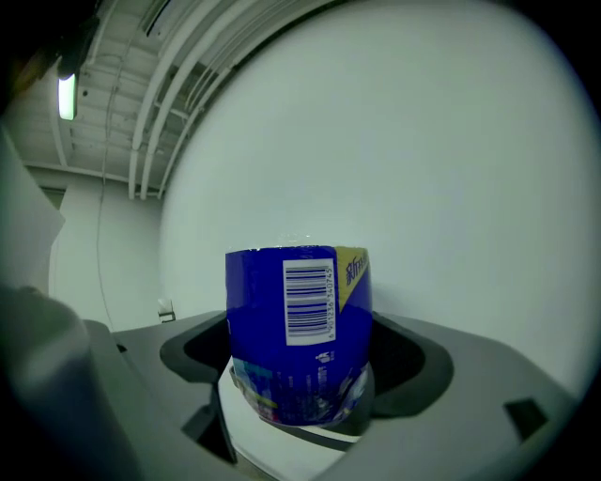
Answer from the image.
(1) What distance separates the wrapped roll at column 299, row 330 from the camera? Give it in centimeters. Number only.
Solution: 6.3
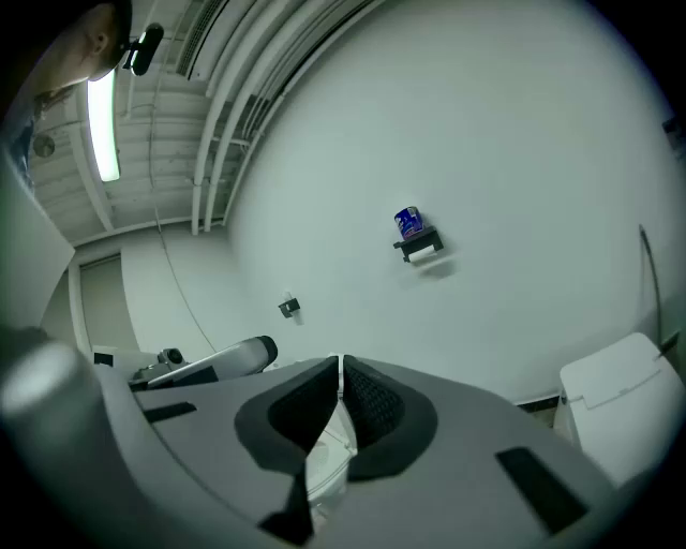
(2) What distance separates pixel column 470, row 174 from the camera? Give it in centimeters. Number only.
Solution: 46.5
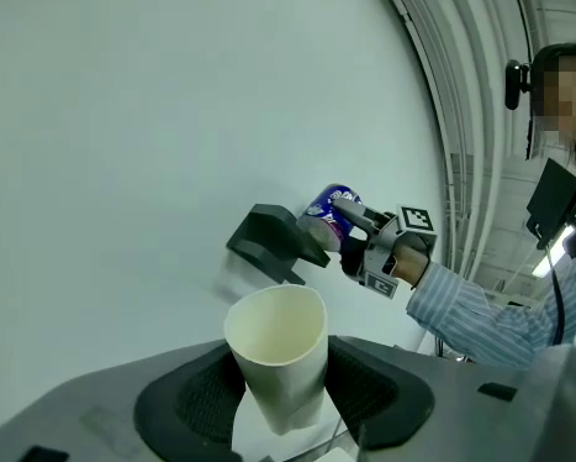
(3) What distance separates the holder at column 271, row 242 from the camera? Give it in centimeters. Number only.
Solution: 38.4
